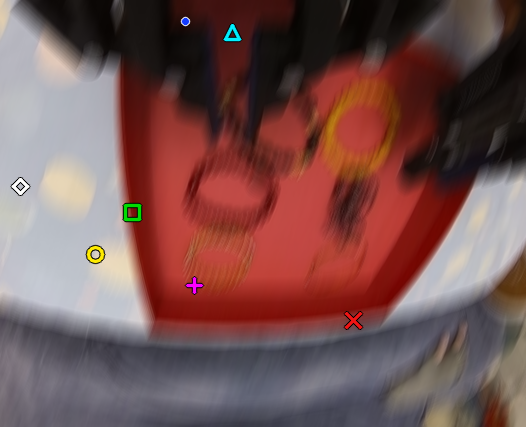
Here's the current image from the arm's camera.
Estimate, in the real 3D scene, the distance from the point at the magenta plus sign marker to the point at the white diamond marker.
The distance is about 185 millimeters.
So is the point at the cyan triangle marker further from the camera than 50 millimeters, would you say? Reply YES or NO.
YES
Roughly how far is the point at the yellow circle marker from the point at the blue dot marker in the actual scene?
It's about 203 millimeters.
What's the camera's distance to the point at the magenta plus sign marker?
Close to 245 millimeters.
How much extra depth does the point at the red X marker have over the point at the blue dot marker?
Approximately 139 millimeters.
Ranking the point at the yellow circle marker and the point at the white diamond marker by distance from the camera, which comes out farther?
The point at the yellow circle marker is further away.
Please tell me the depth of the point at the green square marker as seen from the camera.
Maybe 135 millimeters.
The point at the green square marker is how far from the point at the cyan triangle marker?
roughly 116 millimeters
